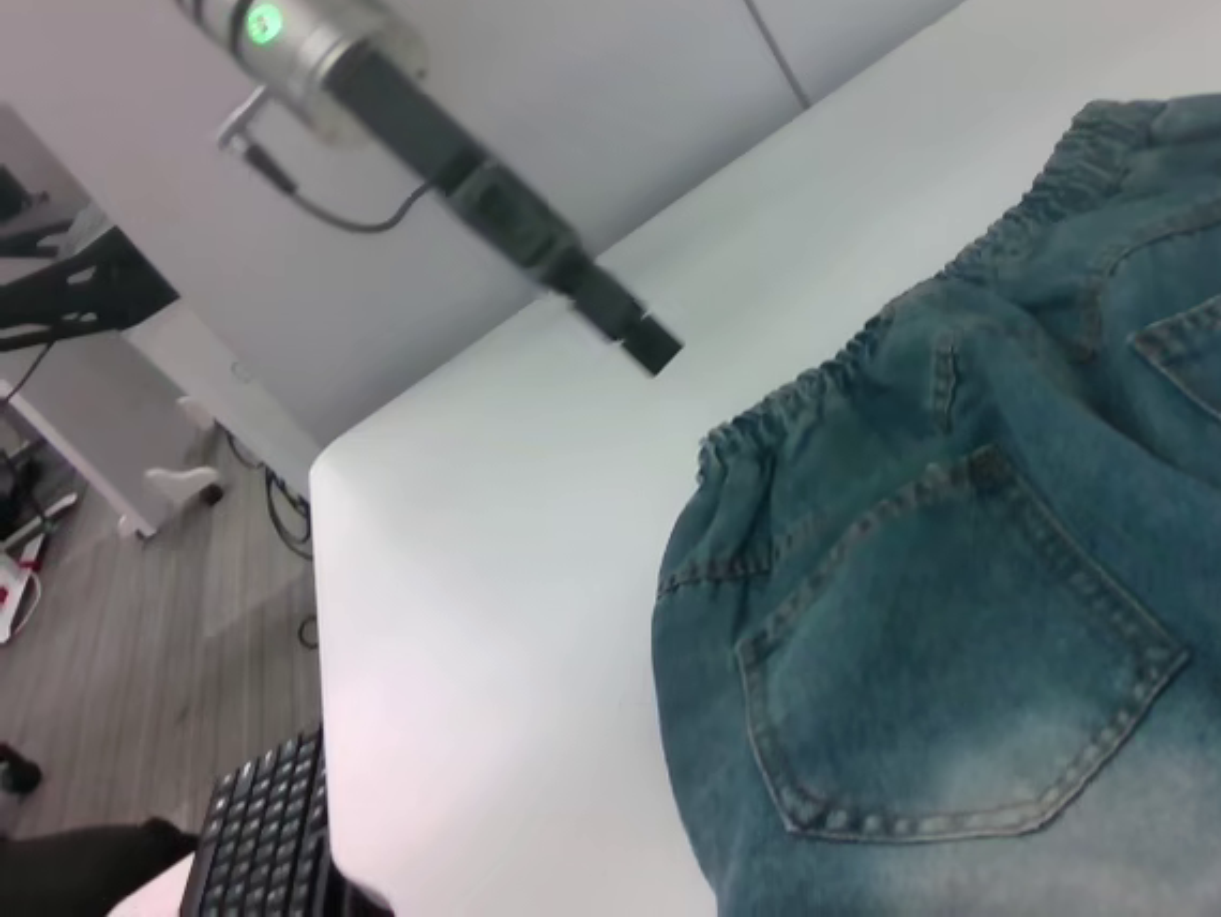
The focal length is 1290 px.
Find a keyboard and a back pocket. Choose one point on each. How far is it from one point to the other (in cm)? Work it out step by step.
Keyboard: pixel (264, 864), depth ≈ 77.4 cm
Back pocket: pixel (945, 682), depth ≈ 38.8 cm
Offset in the image plane ≈ 38.0 cm
Depth offset = 77.4 − 38.8 = 38.6 cm
Total distance = √(offset in the image plane² + depth offset²) = √(38.0² + 38.6²) = 54.2 cm
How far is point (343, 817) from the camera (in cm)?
50.7
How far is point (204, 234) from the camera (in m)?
0.77
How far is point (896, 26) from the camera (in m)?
0.85
